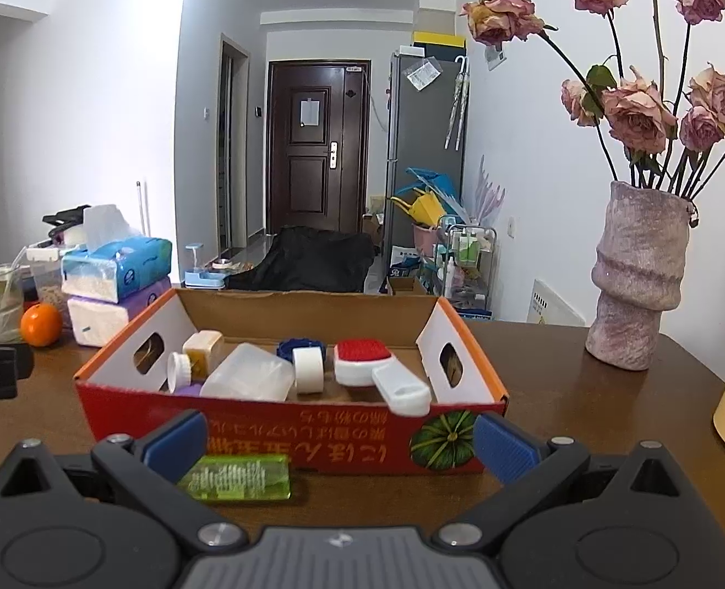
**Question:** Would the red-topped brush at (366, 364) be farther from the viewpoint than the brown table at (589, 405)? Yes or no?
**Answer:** No.

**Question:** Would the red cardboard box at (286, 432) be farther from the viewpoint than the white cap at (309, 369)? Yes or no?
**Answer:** No.

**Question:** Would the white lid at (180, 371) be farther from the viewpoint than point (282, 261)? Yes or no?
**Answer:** No.

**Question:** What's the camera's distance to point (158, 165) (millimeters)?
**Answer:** 2465 millimeters.

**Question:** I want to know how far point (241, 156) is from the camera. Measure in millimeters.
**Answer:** 3810 millimeters.

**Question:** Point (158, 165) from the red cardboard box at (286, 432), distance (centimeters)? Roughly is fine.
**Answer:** 275 centimeters.

